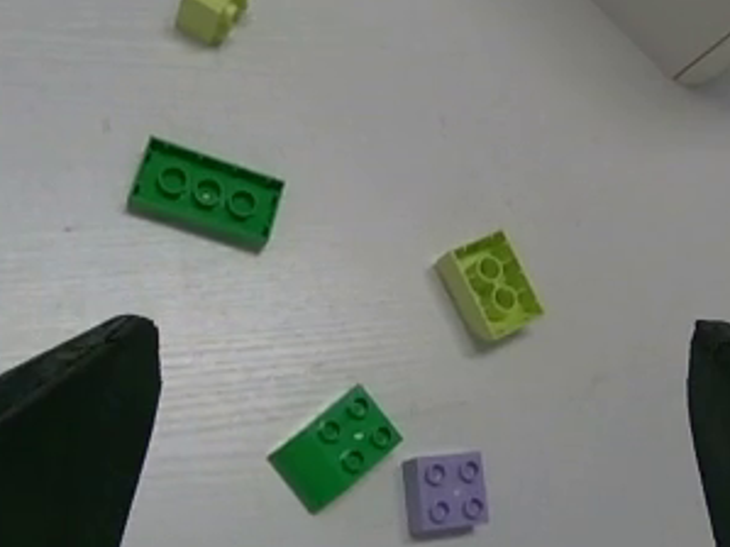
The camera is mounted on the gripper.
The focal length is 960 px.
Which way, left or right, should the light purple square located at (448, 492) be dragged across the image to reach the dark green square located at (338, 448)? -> left
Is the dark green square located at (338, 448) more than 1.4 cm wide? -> Yes
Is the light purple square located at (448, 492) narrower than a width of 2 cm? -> No
